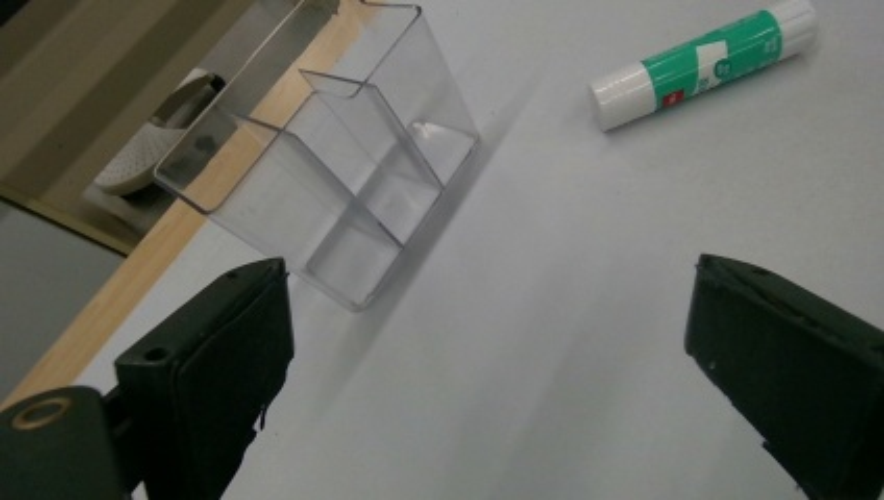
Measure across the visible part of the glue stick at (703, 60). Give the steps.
Real size ≈ 2.3 cm
Edge pixels: (695, 40), (714, 86)
Size in the image = sqrt((714 - 695)^2 + (86 - 40)^2) = 50 px
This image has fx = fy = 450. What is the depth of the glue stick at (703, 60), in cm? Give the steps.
Distance = focal length * real size / size in the image = 450 * 2.3 / 50 = 20.7 cm
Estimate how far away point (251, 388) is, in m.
0.076
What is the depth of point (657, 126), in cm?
22.5
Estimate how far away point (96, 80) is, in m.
1.093
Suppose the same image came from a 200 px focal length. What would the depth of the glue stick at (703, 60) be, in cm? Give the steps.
Distance = focal length * real size / size in the image = 200 * 2.3 / 50 = 9.2 cm
